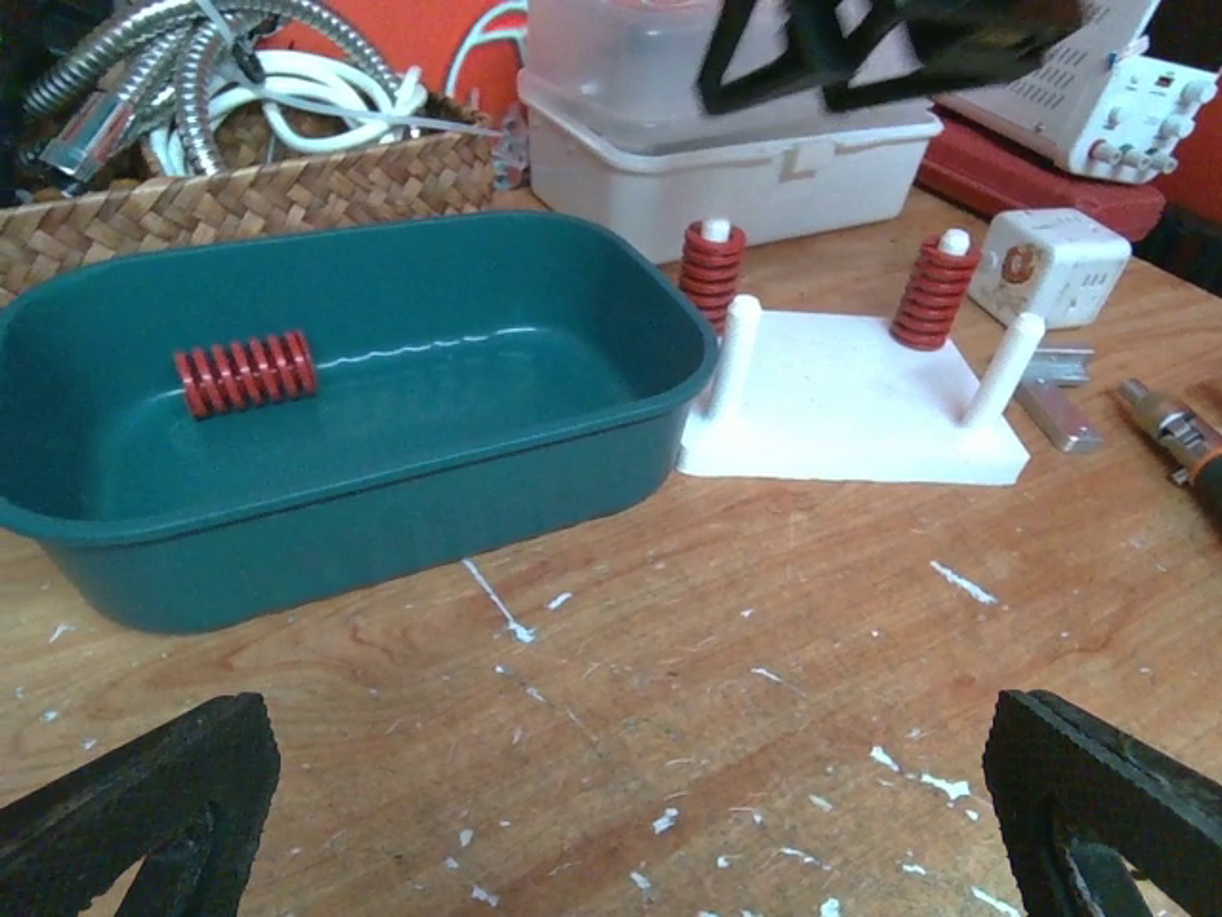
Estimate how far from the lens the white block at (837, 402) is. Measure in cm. ~35.2 centimetres.
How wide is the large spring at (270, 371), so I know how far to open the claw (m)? ~0.028 metres.
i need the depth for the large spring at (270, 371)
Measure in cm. ~31.7 centimetres.
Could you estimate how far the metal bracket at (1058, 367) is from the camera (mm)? ~401 millimetres.
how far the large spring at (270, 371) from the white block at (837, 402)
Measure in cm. ~25.5 centimetres.
